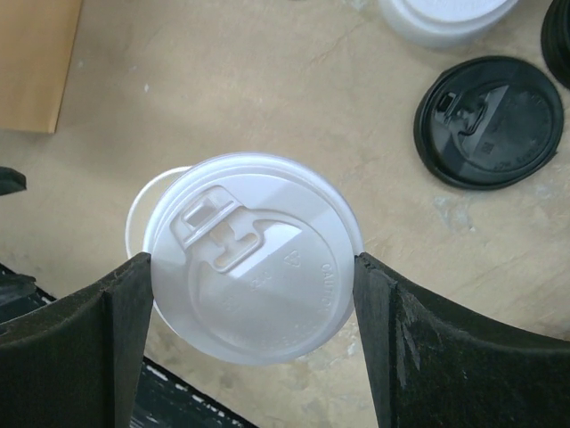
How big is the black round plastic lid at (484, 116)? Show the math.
Physical size: about 8.6 cm
Edge pixels: (460, 64), (515, 182)
Size in pixels = sqrt((515 - 460)^2 + (182 - 64)^2) = 130 px
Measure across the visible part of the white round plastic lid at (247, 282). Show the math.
Physical size: about 8.1 cm
Edge pixels: (234, 362), (268, 155)
Size in pixels = sqrt((268 - 234)^2 + (362 - 155)^2) = 210 px
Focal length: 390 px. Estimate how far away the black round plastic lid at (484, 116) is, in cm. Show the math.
Depth = focal length * physical size / size in pixels = 390 * 8.6 / 130 = 25.8 cm
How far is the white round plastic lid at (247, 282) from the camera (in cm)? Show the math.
Depth = focal length * physical size / size in pixels = 390 * 8.1 / 210 = 15.0 cm
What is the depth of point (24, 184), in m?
0.193
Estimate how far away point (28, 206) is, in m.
0.388
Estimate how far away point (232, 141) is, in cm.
32.3
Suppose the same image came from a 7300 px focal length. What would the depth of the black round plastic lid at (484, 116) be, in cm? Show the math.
Depth = focal length * physical size / size in pixels = 7300 * 8.6 / 130 = 482.9 cm
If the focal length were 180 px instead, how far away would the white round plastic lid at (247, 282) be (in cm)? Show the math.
Depth = focal length * physical size / size in pixels = 180 * 8.1 / 210 = 6.9 cm
